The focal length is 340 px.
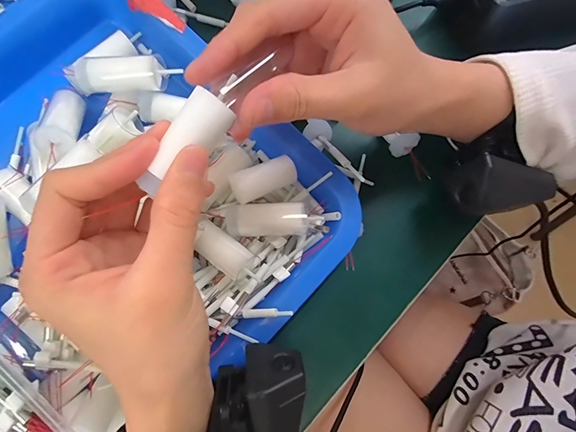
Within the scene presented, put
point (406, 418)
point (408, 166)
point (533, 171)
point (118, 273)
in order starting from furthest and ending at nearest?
1. point (406, 418)
2. point (408, 166)
3. point (533, 171)
4. point (118, 273)

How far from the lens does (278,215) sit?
0.210m

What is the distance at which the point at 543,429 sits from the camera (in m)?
0.272

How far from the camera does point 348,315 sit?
245 mm

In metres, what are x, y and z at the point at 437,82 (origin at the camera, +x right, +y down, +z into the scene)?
(0.074, -0.067, 0.177)

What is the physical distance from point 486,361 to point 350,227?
0.890 feet

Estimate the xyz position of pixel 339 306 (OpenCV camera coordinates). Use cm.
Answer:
(3.6, 6.4, 24.5)

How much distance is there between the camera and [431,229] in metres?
0.247

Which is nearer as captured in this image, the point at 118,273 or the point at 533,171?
the point at 118,273

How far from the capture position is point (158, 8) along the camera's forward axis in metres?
0.223

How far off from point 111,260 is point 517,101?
0.727ft

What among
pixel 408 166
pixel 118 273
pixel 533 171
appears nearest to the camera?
pixel 118 273

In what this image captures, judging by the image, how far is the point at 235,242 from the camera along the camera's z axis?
211 mm

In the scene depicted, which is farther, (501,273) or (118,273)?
(501,273)

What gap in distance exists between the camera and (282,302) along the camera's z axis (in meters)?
0.208

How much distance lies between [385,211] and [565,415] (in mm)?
200

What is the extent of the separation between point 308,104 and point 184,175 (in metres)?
0.062

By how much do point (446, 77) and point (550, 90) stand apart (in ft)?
0.193

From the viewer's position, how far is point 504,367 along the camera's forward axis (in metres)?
0.366

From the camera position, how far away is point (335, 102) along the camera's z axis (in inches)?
6.10

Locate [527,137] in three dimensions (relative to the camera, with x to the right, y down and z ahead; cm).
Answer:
(13.4, -4.4, 20.2)

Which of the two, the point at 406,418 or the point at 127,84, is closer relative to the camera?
the point at 127,84

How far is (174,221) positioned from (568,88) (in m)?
0.214
